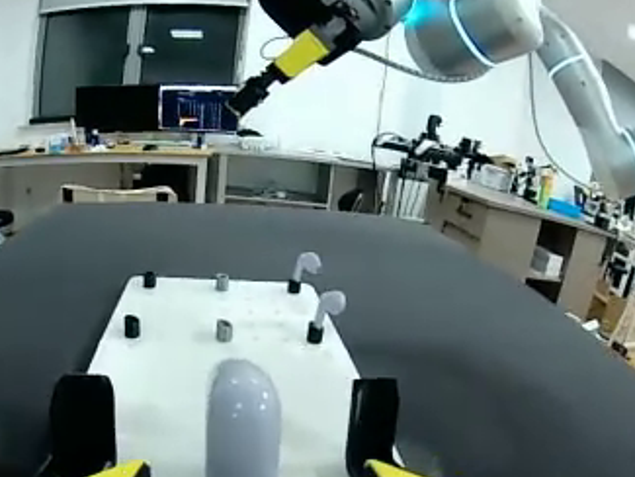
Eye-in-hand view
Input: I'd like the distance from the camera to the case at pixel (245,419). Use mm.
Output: 109 mm.
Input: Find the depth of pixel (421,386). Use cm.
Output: 25.1 cm.
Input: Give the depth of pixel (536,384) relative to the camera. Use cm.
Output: 27.4 cm.
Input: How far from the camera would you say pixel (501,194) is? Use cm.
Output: 207.5 cm.
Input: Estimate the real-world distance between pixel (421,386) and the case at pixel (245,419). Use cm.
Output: 17.3 cm.
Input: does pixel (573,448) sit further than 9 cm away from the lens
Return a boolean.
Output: True
